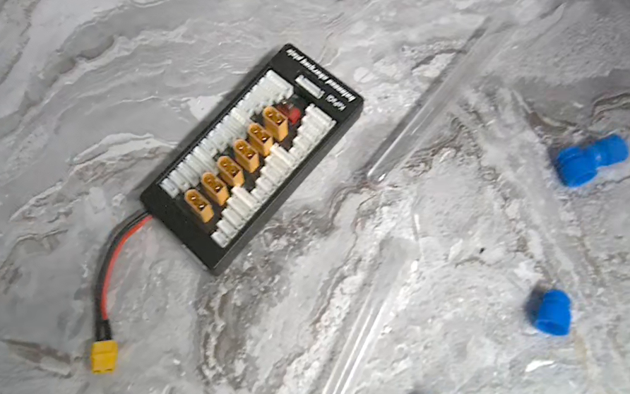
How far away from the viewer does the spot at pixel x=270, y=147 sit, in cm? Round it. ~30 cm
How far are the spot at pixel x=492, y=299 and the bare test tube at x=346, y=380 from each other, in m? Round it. ~0.09 m
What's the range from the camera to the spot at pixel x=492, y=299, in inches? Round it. ~11 in
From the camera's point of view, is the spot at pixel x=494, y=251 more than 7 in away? yep
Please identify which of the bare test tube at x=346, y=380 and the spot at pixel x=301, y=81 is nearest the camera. the bare test tube at x=346, y=380
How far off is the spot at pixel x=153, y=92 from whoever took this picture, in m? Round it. ~0.33 m
